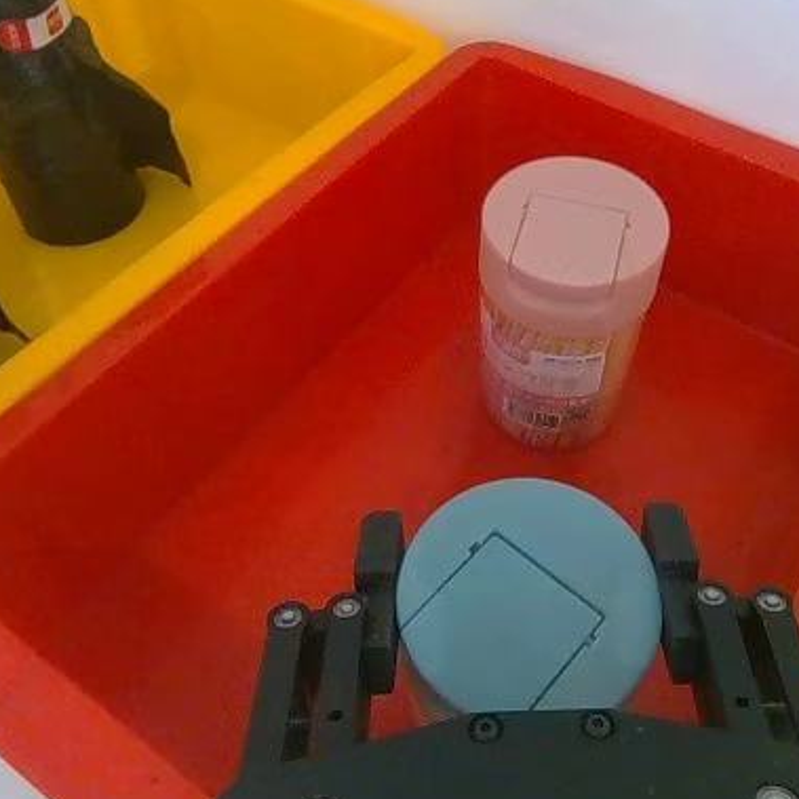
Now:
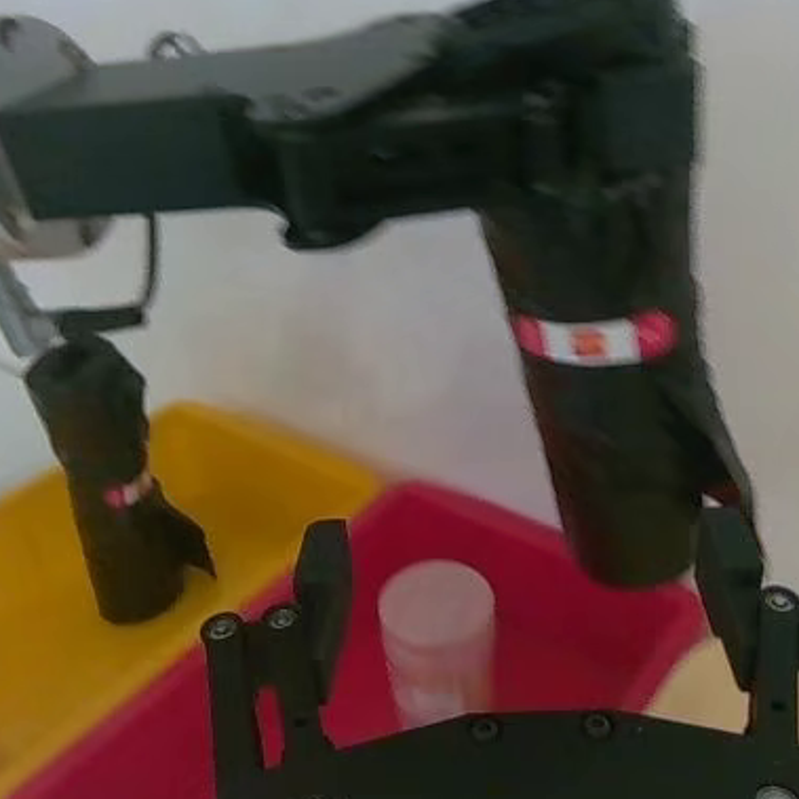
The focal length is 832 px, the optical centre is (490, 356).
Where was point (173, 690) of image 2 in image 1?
[144, 343]
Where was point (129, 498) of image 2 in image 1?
[37, 39]
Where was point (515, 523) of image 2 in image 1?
[661, 108]
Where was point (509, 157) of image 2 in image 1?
out of view
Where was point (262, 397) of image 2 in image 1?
out of view
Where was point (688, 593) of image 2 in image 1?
out of view
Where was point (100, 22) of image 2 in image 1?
out of view
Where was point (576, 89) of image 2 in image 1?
out of view
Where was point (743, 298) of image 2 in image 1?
out of view
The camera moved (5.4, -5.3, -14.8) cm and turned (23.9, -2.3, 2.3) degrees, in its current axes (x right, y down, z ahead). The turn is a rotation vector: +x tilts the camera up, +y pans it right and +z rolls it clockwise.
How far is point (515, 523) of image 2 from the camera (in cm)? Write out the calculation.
Match in image 1: (661, 108)
Lens distortion: small
With the camera's turn undone = (661, 108) rotated by (-23.9, 2.3, -2.3) degrees = (687, 455)
Parallax in x = 687 - 515 = 172 px
Pixels from centre = 687 - 490 = 197 px
Depth = (focal length * move right - pixels from centre * move ahead) / parallax = (832 * 5.4 - 197 * (-14.8)) / 172 = (4492.8 - (-2915.6)) / 172 = 7408.4 / 172 = 43.1 cm
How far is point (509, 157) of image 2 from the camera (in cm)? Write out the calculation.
Match in image 1: out of view, so can't triangulate
Depth ~ 15.0 cm
